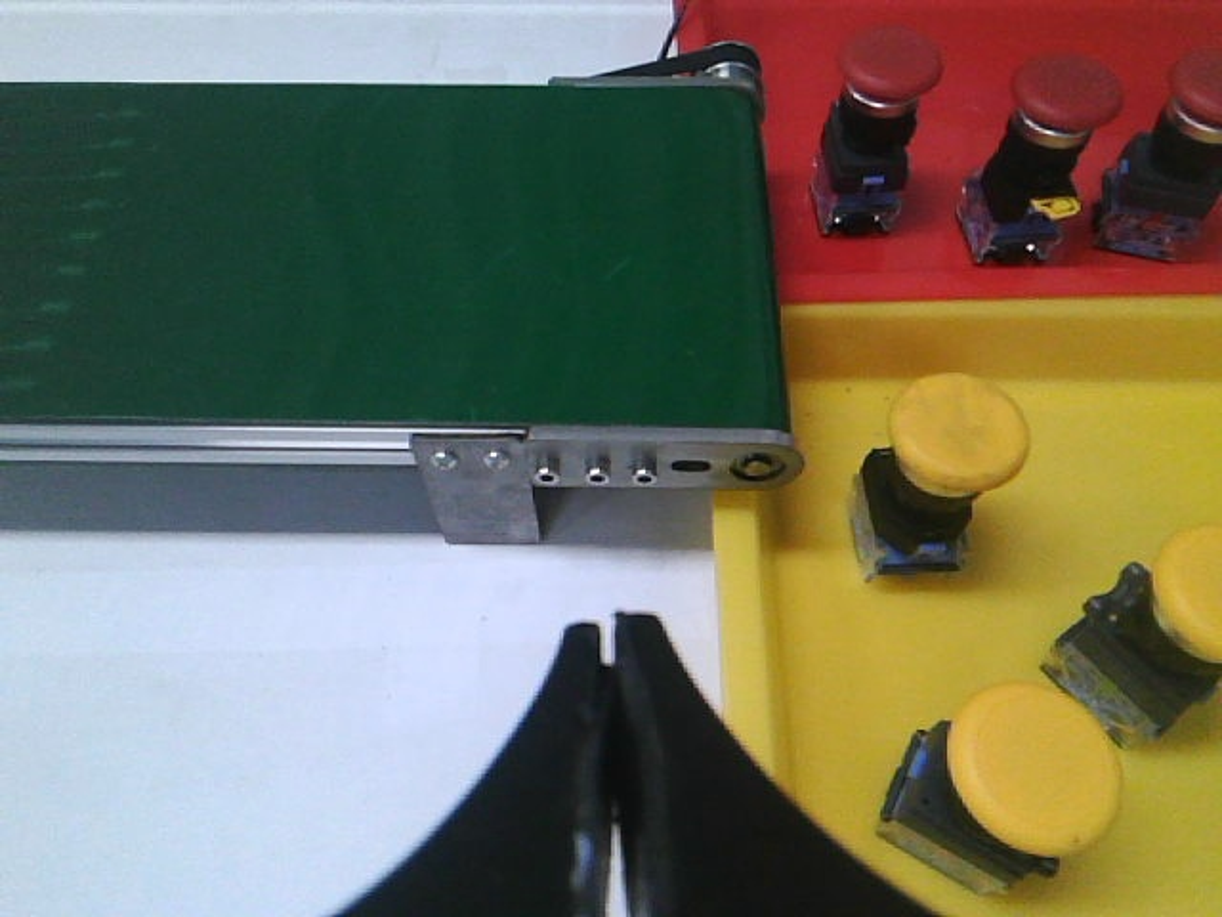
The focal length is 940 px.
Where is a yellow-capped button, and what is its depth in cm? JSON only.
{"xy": [1033, 763], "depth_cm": 21.5}
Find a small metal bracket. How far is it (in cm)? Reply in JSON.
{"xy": [478, 476], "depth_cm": 28.7}
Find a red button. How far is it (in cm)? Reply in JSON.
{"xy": [888, 62], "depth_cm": 34.4}
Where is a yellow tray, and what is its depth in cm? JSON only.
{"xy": [842, 663], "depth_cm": 30.4}
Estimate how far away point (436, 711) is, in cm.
30.0
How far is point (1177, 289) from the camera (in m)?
0.346
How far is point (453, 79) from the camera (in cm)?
46.6
